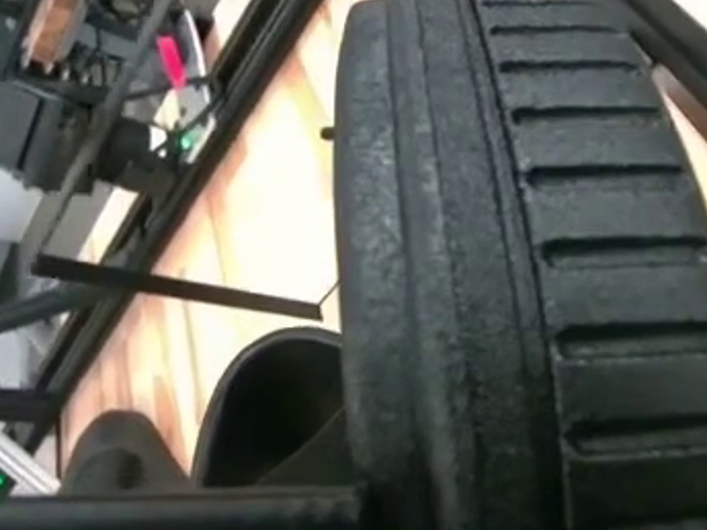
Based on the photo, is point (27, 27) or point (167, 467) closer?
point (167, 467)

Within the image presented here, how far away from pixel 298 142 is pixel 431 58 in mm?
435

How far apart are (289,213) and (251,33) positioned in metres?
0.187

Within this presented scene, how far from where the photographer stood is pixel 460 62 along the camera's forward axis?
70 millimetres

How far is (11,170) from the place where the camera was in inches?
21.56

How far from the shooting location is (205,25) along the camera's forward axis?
0.682 metres

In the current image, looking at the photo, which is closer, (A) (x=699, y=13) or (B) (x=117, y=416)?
(A) (x=699, y=13)

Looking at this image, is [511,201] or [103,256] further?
[103,256]

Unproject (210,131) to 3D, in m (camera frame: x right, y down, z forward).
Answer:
(-0.120, -0.114, 0.586)

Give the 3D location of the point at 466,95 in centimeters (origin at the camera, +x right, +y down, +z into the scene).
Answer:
(1.2, -1.7, 6.7)

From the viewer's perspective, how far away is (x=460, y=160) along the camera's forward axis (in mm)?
62

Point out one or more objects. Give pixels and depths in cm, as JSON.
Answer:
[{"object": "ribbed sole", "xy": [615, 258], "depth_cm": 5.6}]

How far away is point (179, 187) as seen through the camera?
619 millimetres

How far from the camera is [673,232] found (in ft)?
0.187

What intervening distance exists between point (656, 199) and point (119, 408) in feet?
2.265

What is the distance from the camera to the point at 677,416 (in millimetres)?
50

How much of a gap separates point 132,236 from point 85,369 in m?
0.188

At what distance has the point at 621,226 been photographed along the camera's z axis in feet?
0.188
